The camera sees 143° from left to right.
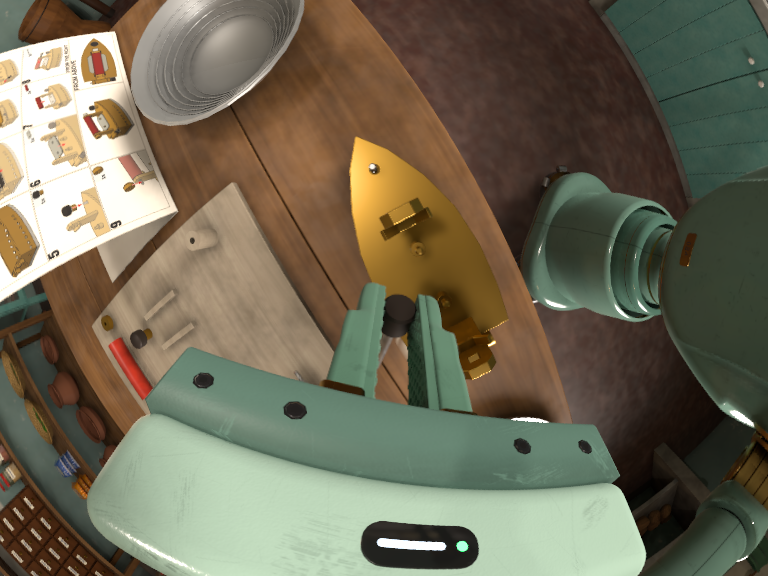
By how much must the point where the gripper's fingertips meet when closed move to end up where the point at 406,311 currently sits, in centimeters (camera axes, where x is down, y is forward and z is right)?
(0.1, -1.6, 0.4)

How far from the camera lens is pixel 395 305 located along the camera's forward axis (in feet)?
0.451

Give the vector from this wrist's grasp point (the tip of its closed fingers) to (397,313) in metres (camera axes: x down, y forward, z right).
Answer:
(0.002, -0.017, 0.000)

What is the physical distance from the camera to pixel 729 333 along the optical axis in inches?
8.60

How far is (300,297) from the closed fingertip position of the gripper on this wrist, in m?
0.220

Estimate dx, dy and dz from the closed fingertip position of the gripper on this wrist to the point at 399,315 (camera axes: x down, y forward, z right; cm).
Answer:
(0.3, -1.8, 0.0)

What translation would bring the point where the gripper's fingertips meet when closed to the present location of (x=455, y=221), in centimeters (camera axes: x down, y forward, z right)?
(-6.5, 9.7, 5.4)

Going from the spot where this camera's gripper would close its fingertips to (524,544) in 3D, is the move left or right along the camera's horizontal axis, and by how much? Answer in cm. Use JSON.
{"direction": "right", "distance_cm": 1.8}

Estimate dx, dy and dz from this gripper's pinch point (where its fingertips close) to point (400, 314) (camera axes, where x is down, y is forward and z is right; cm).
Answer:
(0.2, -1.7, 0.1)

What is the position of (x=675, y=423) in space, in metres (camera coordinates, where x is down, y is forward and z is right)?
(0.945, 1.304, 2.033)

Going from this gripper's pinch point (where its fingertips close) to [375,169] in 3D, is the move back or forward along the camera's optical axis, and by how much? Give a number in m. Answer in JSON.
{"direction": "forward", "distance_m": 0.081}

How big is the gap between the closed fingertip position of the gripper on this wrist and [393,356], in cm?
22.7

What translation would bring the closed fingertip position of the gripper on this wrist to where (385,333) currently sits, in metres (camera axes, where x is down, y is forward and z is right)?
(0.012, -0.009, -0.006)

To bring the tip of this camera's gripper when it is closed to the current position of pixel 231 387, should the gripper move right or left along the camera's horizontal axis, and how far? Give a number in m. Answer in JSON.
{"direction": "left", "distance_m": 0.038}

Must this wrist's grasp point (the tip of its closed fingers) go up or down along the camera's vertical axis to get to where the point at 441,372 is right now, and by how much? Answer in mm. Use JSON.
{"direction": "down", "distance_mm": 18}

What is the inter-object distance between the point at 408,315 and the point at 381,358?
0.054 meters

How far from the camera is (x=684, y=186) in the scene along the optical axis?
0.961m

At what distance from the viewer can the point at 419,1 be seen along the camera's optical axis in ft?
2.849
